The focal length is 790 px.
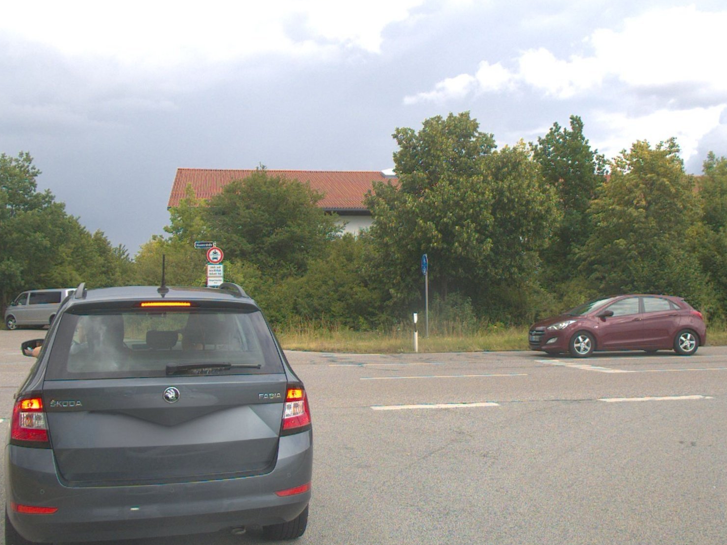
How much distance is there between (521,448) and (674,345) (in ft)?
43.1

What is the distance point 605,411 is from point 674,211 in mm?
25238

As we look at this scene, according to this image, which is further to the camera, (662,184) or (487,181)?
(662,184)

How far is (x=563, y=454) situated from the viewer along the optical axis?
279 inches

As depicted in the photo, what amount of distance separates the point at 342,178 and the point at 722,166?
2618 cm

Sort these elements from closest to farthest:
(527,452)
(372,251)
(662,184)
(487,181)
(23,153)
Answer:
(527,452)
(487,181)
(662,184)
(372,251)
(23,153)

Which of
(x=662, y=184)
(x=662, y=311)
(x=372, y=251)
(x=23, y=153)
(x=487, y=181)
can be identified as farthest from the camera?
(x=23, y=153)

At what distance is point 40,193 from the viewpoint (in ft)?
143

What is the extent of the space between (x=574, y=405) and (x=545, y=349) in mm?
12035

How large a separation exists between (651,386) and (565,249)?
27663 millimetres

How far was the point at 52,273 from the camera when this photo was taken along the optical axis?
50.8m

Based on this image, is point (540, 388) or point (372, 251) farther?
point (372, 251)

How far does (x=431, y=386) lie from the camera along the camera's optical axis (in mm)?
12066

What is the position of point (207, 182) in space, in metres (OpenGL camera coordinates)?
(-10.44, 5.77, -52.74)

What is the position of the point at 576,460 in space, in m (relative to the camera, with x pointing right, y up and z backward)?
(1.82, -1.54, -6.81)

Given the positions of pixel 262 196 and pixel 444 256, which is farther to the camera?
pixel 262 196

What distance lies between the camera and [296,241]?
36.7m

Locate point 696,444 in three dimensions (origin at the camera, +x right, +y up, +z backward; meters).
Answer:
(3.10, -1.53, -7.44)

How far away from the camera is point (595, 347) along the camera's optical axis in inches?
736

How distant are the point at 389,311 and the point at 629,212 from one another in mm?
10318

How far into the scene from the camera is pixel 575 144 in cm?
3796

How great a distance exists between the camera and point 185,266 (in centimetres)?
3461

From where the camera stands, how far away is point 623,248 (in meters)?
31.8
